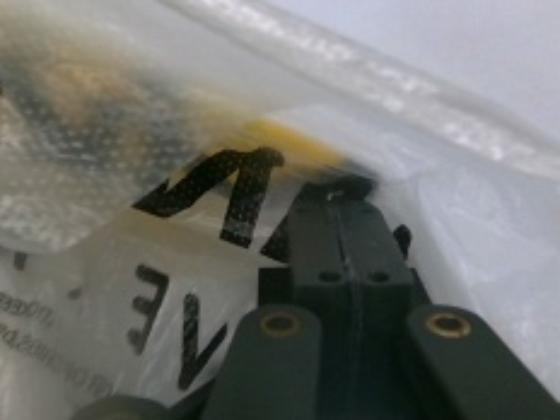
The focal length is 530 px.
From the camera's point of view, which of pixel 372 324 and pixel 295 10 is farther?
pixel 295 10

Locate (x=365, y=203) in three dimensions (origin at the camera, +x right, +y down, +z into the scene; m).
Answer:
(0.018, -0.001, 0.110)

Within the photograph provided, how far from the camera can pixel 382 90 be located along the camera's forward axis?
129 mm

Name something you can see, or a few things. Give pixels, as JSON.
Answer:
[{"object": "printed plastic bag", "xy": [73, 160]}]

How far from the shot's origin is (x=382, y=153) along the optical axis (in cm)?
12.7

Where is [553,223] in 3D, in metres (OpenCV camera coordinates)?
(0.059, 0.003, 0.113)

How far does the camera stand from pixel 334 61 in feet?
0.431

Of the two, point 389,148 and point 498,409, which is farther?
point 389,148

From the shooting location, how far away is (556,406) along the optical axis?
0.182 feet

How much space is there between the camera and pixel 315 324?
0.232 ft

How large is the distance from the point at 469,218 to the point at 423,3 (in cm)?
6.8

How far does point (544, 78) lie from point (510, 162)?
0.110 ft

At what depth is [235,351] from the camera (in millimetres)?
66

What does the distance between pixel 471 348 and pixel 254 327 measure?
28mm

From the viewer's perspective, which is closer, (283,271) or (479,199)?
(283,271)

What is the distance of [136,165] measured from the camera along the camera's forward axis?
0.359ft

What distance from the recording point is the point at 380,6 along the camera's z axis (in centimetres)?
14.9
